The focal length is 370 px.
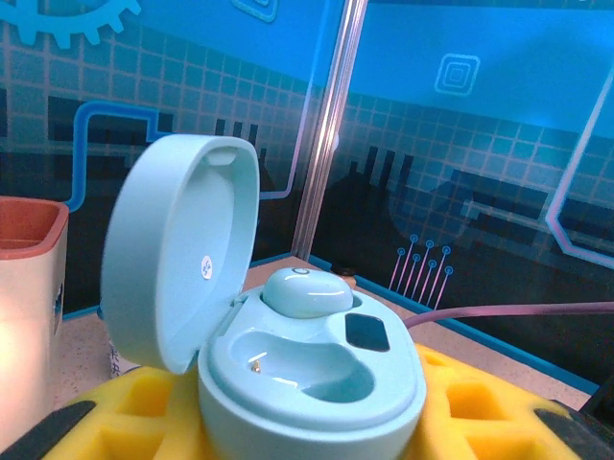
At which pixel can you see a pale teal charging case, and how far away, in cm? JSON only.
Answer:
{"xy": [317, 383], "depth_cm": 6.5}

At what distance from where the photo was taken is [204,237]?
0.080m

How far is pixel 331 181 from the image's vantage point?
925 millimetres

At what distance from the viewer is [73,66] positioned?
0.452 m

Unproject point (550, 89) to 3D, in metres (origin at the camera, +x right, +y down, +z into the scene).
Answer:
(0.430, -0.247, 0.653)

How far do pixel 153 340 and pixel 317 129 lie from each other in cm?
88.0

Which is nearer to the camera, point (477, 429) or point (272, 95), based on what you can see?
point (477, 429)

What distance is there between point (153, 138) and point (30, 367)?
37.3 centimetres

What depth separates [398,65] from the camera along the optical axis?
797 millimetres

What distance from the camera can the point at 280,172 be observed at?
2.765ft

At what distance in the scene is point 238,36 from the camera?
2.070 ft

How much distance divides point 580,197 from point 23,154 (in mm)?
843

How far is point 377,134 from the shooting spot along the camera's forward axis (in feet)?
2.769

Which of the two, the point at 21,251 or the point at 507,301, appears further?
the point at 507,301

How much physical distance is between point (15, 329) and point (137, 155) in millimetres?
342

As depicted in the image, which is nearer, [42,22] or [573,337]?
[42,22]

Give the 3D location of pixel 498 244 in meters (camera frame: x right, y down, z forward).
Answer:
(0.377, 0.030, 0.731)

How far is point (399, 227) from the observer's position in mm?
842
